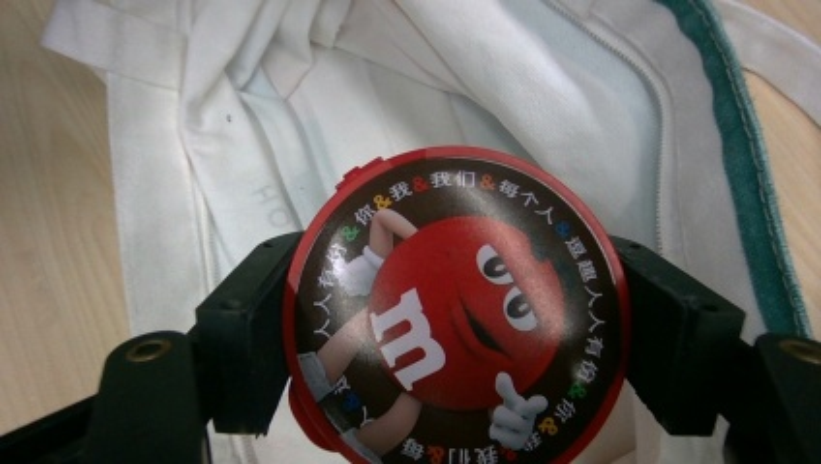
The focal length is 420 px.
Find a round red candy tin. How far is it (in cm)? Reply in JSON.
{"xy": [457, 312], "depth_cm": 7.4}
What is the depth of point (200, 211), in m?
0.180
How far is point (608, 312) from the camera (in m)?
0.074
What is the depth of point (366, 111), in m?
0.213
